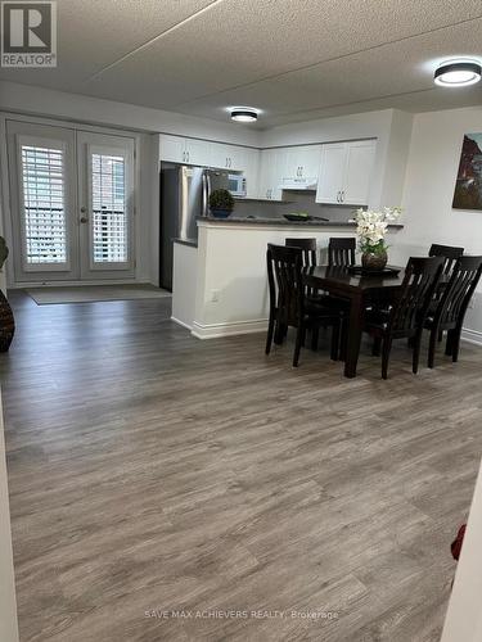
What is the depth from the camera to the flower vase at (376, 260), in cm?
400.8
